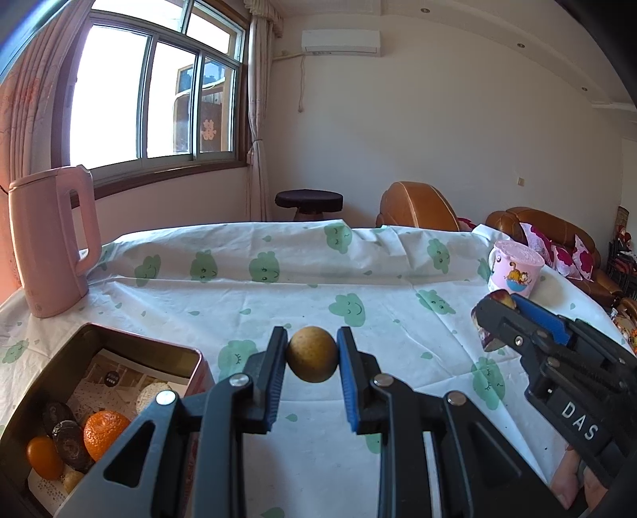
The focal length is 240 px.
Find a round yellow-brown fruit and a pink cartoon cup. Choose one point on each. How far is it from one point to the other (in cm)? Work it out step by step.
Round yellow-brown fruit: pixel (313, 351), depth ~ 10.5 cm
Pink cartoon cup: pixel (516, 265), depth ~ 27.8 cm
Offset in the image plane ~ 32.1 cm
Depth offset = 27.8 - 10.5 = 17.3 cm
Straight-line distance = sqrt(offset in the image plane**2 + depth offset**2) = sqrt(32.1**2 + 17.3**2) = 36.5 cm
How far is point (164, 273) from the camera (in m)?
0.32
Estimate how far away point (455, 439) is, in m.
0.05
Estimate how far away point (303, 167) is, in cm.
234.0
